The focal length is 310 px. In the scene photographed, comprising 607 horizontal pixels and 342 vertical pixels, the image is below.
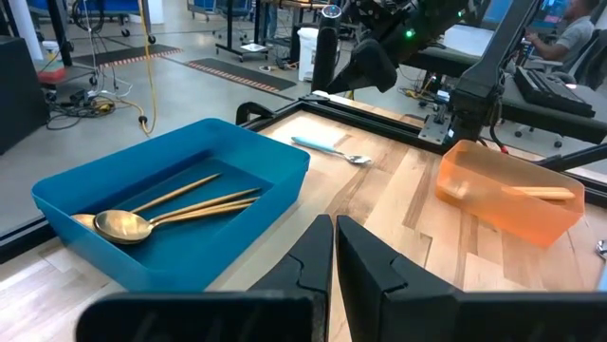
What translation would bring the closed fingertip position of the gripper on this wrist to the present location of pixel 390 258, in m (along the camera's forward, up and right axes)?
(-0.038, -0.001, 0.009)

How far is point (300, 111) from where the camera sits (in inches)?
28.87

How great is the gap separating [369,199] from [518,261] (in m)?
0.20

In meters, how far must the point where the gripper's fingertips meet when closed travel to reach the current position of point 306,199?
0.34

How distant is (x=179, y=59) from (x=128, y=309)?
4.62 metres

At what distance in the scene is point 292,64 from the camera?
4.37 metres

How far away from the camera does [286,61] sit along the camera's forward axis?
172.87 inches

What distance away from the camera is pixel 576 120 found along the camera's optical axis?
787 millimetres

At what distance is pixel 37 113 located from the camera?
2.16 meters

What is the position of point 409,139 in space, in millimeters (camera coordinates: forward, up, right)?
(655, 74, 220)

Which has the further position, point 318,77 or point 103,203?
point 318,77

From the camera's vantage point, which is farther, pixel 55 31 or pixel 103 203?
pixel 55 31

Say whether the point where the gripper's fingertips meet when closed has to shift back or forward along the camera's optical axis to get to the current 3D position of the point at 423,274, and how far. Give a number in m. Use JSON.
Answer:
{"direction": "back", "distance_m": 0.045}

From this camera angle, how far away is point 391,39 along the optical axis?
391 mm

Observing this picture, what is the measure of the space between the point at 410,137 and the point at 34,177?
207.3cm

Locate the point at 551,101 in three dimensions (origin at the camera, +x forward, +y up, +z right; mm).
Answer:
(830, 198, 670)

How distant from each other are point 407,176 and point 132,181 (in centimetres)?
42.6

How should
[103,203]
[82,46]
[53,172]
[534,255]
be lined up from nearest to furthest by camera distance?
[103,203]
[534,255]
[53,172]
[82,46]

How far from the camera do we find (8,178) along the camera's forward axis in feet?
5.58

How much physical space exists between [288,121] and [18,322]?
0.53 m

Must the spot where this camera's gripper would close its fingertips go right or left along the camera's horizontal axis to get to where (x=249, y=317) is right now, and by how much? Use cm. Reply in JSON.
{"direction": "left", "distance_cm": 1.7}

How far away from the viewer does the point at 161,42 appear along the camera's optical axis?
465.8 cm

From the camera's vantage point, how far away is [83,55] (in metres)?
3.41

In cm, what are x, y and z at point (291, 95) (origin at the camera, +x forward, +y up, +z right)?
(338.3, 86.0, -16.1)

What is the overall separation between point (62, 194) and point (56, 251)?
0.06 metres

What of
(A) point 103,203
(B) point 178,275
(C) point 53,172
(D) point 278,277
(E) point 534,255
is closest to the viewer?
(D) point 278,277
